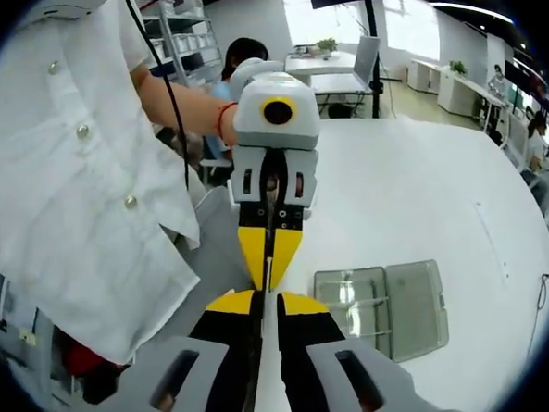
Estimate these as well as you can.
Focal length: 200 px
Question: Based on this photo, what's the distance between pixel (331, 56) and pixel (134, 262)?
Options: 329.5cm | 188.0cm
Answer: 329.5cm

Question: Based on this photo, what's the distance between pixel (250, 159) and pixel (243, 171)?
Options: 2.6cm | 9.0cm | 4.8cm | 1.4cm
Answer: 1.4cm

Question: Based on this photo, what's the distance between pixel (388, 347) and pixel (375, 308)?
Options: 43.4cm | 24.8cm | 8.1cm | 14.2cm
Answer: 8.1cm

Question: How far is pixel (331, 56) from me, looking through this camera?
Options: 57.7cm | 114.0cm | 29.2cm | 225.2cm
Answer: 225.2cm

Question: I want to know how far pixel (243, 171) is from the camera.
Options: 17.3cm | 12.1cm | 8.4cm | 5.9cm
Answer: 17.3cm

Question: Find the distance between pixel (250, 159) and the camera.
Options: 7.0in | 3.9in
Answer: 7.0in

